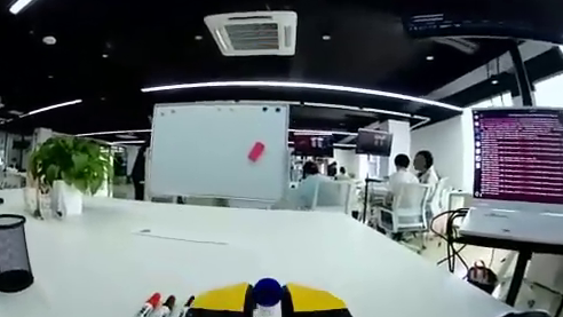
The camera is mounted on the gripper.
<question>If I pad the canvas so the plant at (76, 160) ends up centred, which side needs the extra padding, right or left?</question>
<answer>Left</answer>
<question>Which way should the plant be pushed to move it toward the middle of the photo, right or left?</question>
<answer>Right</answer>
